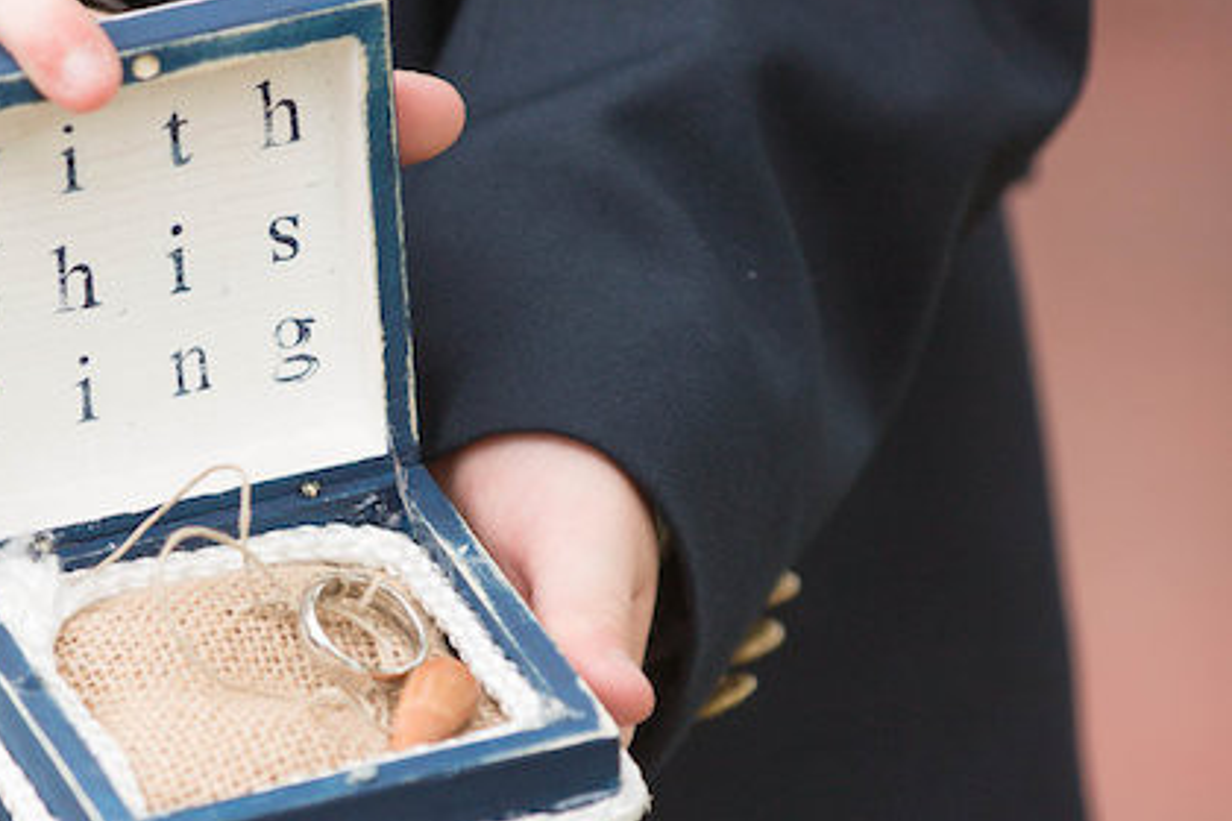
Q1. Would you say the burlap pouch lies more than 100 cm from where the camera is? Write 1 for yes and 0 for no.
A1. 0

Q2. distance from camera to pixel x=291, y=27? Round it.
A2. 84 cm

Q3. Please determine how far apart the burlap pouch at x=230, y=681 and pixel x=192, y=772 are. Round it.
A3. 3 cm

